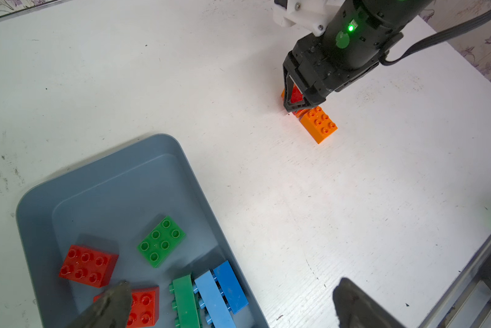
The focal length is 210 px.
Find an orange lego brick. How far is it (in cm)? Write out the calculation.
Position in the image: (319, 124)
Edges: (308, 131), (327, 115)
Size in the image = sqrt((327 - 308)^2 + (131 - 115)^2) = 25 px
Real size: about 3.7 cm
Depth = focal length * real size / size in the image = 210 * 3.7 / 25 = 31.1 cm
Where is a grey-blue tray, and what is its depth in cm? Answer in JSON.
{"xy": [39, 213], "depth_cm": 24.1}
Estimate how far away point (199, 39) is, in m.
0.38
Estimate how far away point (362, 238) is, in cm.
29.5
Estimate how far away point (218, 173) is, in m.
0.30
